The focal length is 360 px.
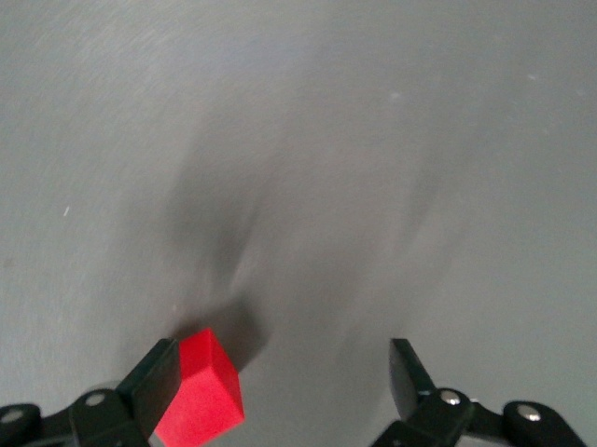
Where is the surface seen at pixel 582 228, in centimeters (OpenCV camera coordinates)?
(18.7, 0.2, 23.8)

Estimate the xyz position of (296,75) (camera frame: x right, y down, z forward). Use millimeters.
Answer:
(-2, -71, 171)

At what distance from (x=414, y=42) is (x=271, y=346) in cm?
17.7

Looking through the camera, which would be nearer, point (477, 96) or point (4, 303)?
point (4, 303)

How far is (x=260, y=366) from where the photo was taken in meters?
0.200

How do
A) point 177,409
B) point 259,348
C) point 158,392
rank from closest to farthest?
point 158,392 → point 177,409 → point 259,348

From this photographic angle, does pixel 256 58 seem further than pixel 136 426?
Yes

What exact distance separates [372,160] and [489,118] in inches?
2.91

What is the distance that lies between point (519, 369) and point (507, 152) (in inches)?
6.06

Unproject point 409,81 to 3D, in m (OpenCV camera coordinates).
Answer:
(0.056, -0.074, 0.186)

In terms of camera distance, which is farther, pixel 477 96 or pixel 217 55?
pixel 477 96

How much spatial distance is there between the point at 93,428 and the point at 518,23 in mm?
256

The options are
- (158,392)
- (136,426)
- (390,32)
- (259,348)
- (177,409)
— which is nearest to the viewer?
(136,426)

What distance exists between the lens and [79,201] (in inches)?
6.30

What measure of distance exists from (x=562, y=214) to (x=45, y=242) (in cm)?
29.2

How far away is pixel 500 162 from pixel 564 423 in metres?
0.155

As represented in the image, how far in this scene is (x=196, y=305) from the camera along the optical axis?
0.184 metres

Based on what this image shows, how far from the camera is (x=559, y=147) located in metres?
0.218

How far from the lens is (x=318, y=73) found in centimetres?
17.4

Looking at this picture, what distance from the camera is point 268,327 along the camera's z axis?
196 millimetres

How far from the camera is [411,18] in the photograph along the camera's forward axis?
0.179m

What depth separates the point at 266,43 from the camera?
165 mm

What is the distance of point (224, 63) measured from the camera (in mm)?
162
